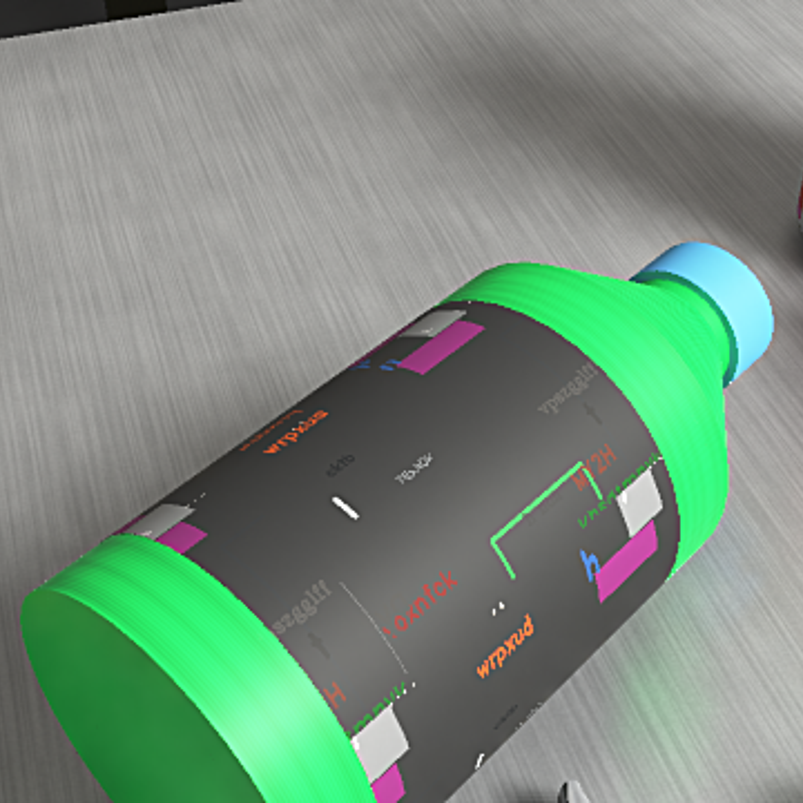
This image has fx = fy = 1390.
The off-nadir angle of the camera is 47 degrees.
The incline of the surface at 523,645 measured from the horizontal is 70 degrees.
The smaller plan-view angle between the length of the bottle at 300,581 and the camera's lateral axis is 48 degrees.
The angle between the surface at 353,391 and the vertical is 66 degrees.
